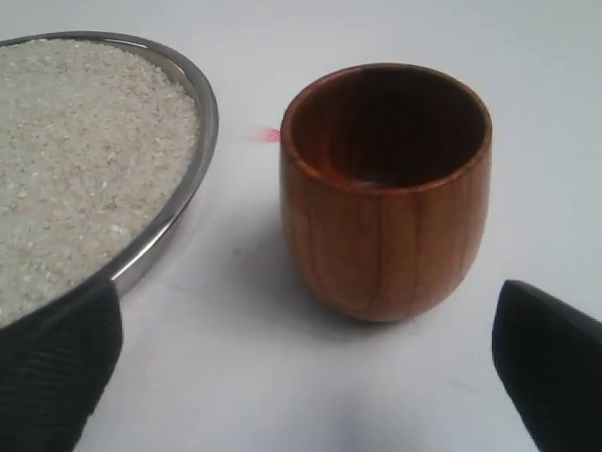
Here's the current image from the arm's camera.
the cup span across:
66 millimetres
